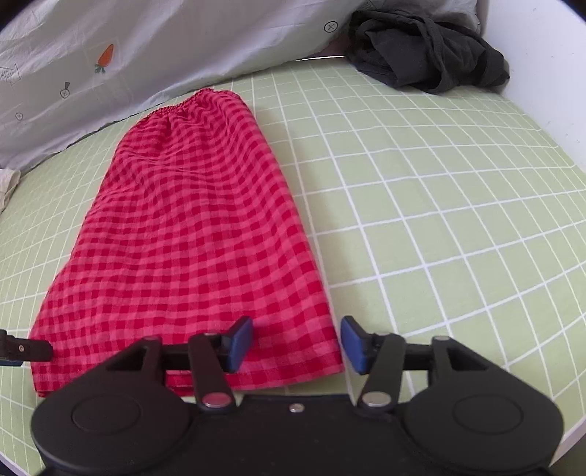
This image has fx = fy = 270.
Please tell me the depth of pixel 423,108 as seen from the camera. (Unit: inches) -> 12.7 in.
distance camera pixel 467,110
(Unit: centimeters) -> Roughly 32.2 cm.
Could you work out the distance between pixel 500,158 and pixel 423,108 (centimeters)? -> Just about 13.3 cm.
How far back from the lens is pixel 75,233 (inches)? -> The depth is 10.3 in.
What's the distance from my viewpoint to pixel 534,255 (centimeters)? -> About 18.4 cm from the camera.
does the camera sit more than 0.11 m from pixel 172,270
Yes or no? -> yes
